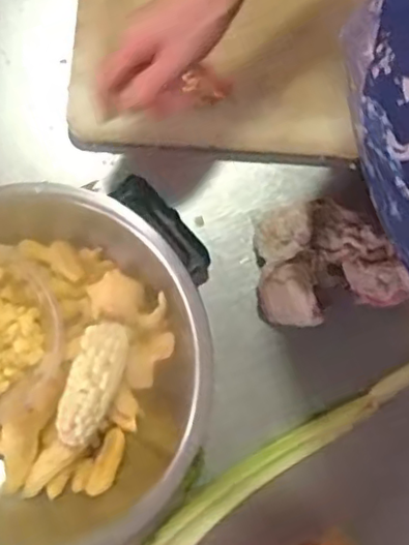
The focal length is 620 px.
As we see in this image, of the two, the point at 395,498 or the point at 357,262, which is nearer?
the point at 357,262

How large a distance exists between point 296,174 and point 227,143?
7.3cm

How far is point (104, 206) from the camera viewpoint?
530mm

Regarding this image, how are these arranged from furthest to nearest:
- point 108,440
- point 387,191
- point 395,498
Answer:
1. point 395,498
2. point 108,440
3. point 387,191

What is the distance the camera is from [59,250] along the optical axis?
54.8cm

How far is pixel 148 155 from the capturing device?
0.59 meters

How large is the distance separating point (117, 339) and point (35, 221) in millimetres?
134

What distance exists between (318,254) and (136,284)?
163 millimetres

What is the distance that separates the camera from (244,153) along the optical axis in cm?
59.8

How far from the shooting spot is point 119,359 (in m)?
0.52

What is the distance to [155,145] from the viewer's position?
23.31 inches

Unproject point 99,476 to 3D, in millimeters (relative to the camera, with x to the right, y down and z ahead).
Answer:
(-86, 159, 547)

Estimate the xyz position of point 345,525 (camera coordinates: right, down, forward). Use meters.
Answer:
(0.122, 0.216, 0.625)

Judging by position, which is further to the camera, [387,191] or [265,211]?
[265,211]

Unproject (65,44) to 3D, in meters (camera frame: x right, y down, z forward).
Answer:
(-0.139, -0.227, 0.588)

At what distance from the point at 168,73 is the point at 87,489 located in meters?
0.34

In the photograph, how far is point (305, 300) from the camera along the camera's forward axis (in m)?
0.56

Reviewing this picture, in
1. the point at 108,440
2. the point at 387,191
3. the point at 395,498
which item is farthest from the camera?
the point at 395,498

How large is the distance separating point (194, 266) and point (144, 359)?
3.49 inches

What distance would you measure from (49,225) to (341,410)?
0.30 metres

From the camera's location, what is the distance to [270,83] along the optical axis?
1.940ft

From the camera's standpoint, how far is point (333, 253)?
0.57 meters
